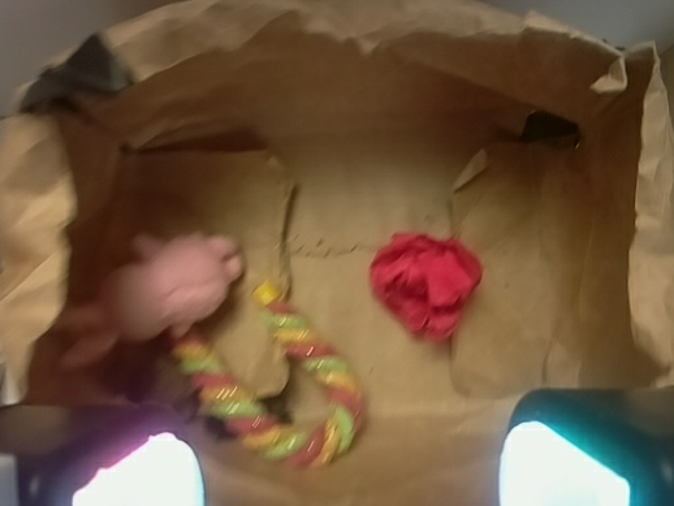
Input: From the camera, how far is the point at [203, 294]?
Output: 22.3 centimeters
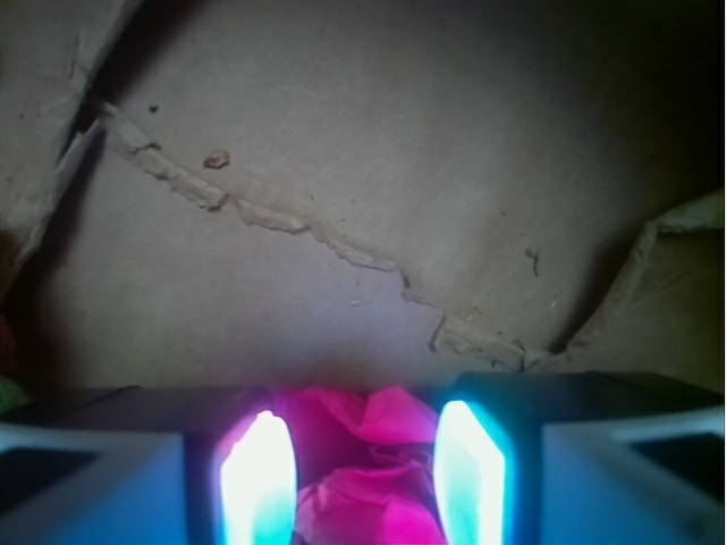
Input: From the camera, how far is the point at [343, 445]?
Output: 7.9 centimeters
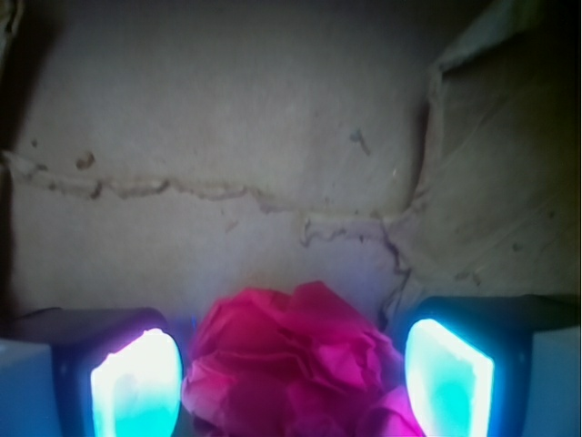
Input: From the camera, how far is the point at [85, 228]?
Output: 7.4 centimeters
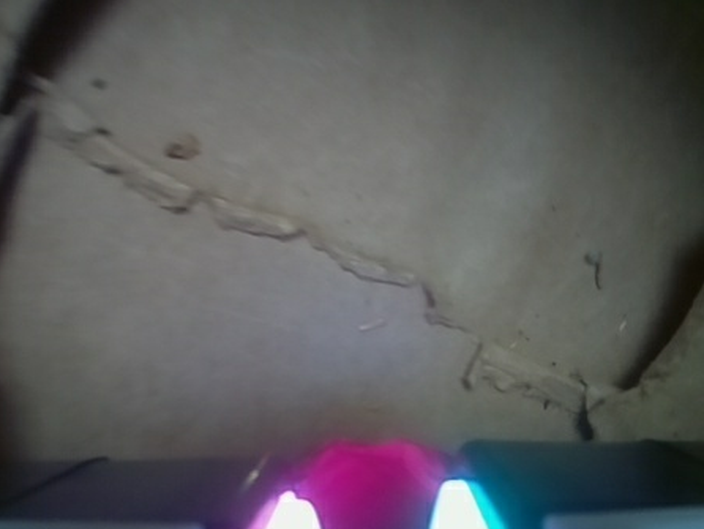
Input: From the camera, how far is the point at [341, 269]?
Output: 8.4 centimeters
